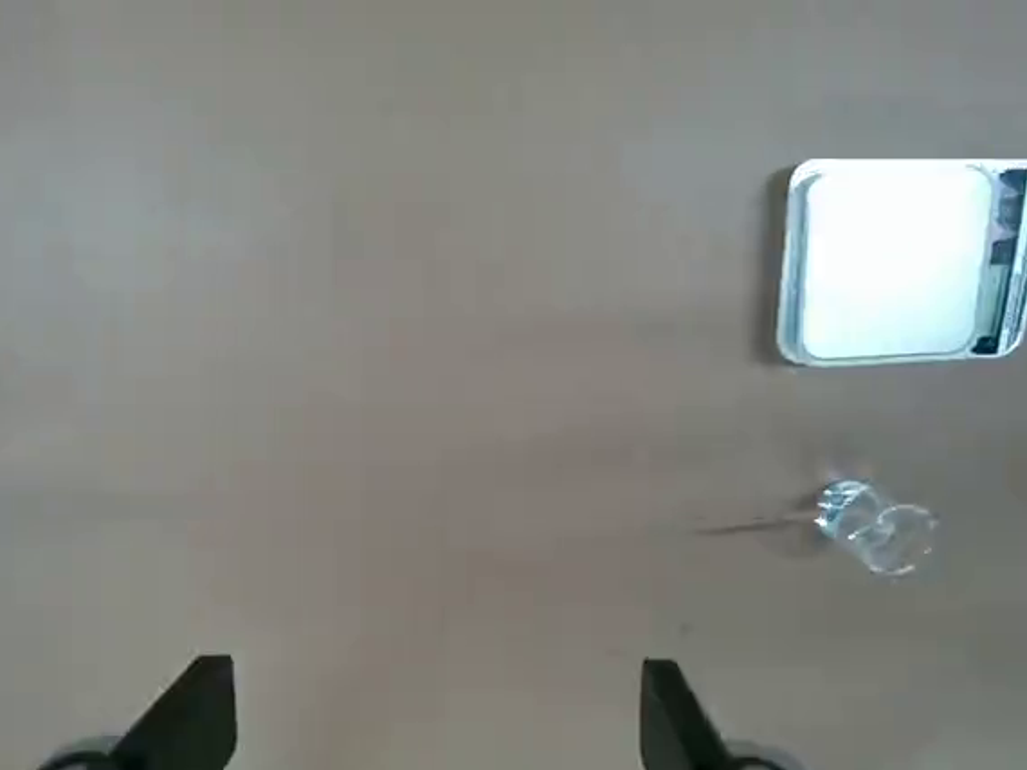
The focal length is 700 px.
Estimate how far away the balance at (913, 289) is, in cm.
50.9
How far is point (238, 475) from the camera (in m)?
0.544
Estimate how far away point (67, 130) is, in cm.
47.4
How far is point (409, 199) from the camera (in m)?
0.505
